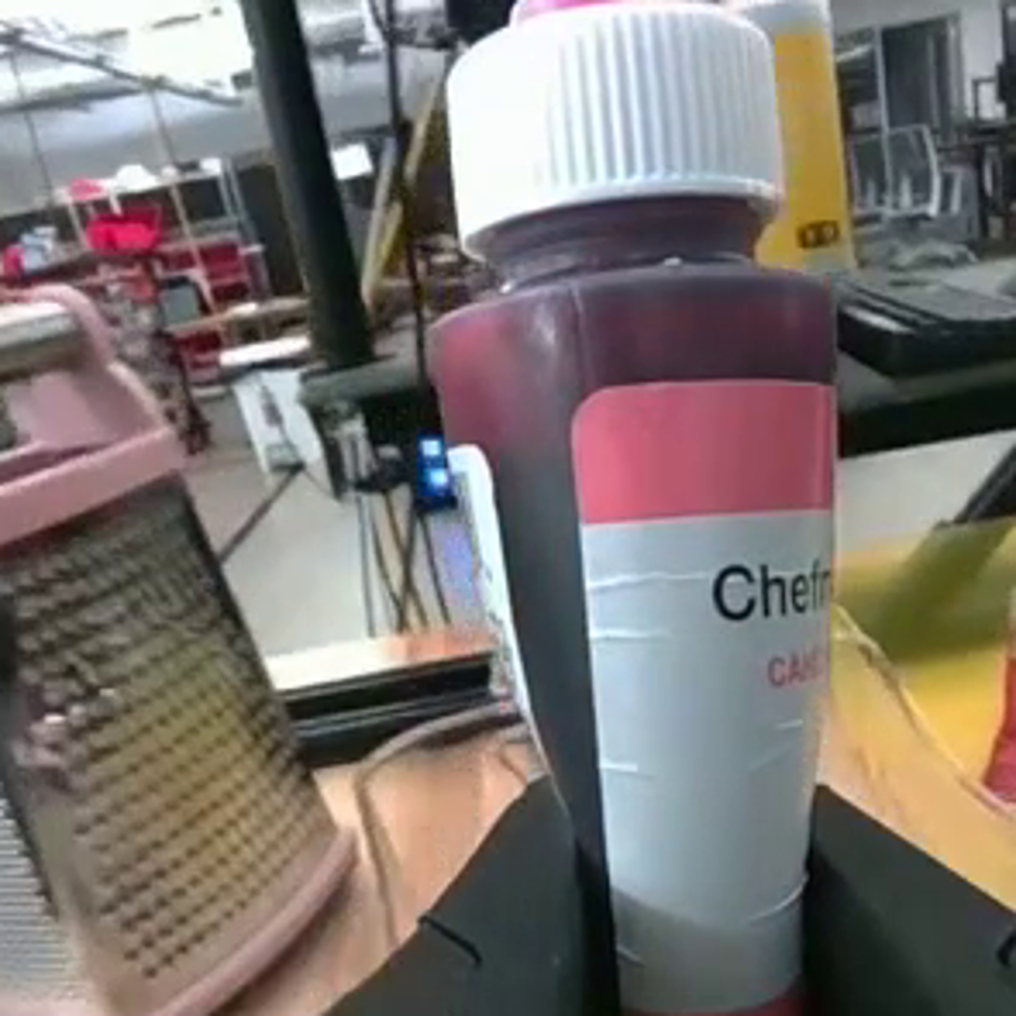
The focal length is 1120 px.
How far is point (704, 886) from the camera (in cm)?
8.3
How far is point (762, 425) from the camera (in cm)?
7.9
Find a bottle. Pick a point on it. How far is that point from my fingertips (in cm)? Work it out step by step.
Where the fingertips would meet: at (695, 825), depth ≈ 11.0 cm
Bottle: at (631, 373), depth ≈ 7.8 cm
Ahead = object depth - fingertip depth = 7.8 - 11.0 = -3.2 cm
Right of the fingertips ≈ -0.7 cm
Down from the fingertips ≈ -3.7 cm
Distance = sqrt(ahead^2 + right^2 + down^2) = sqrt((-3.2)^2 + (-0.7)^2 + (-3.7)^2) = 4.9 cm
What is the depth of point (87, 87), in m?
4.382
